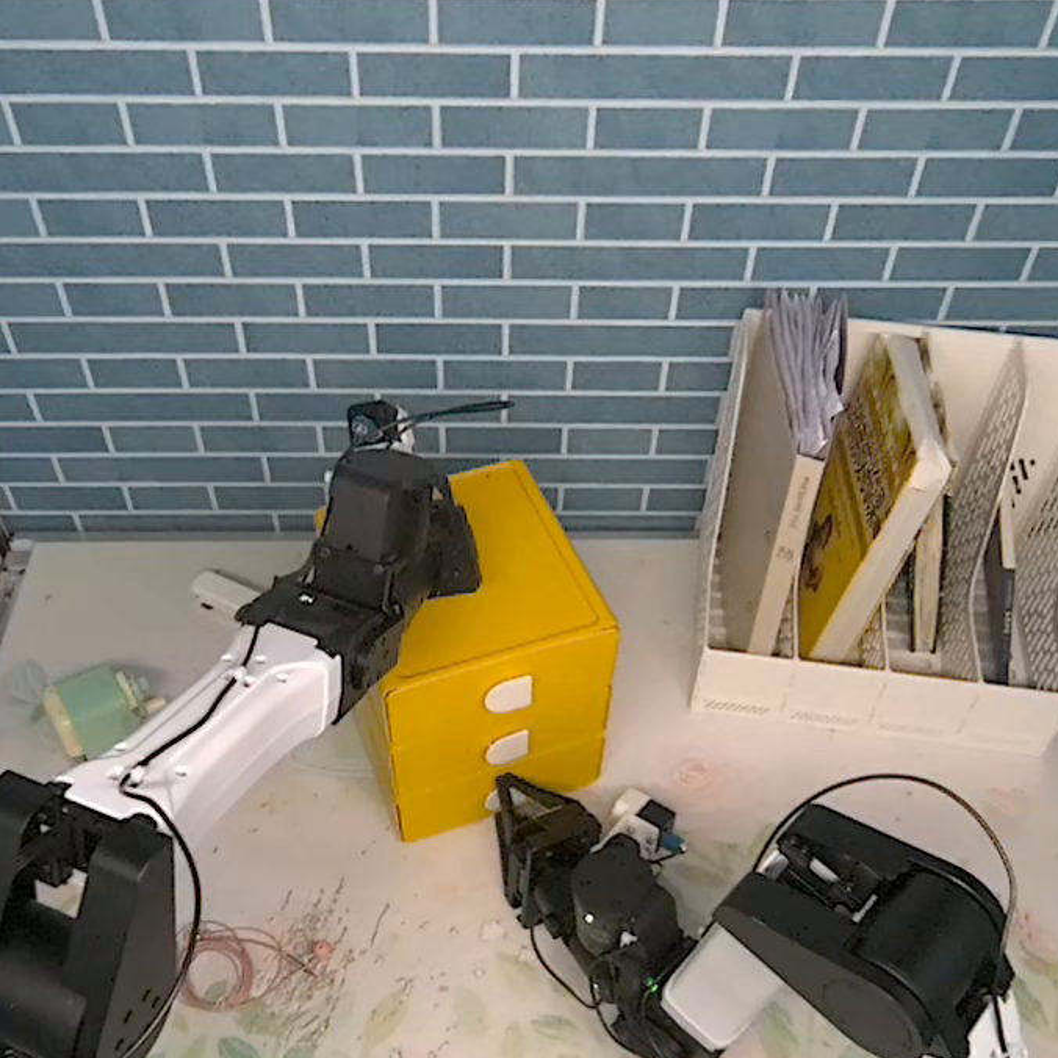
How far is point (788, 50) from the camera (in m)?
0.888
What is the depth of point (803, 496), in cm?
88.4
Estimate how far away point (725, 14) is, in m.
0.863
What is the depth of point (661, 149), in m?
0.940
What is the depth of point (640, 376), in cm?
111.3
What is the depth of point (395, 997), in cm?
91.2
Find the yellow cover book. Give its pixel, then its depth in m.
(883, 467), 0.979 m
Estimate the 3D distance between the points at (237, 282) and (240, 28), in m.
0.226
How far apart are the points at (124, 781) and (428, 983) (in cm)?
45.4
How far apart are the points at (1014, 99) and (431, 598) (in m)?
0.614
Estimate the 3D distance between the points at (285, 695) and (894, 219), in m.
0.701
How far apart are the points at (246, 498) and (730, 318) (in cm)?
53.7
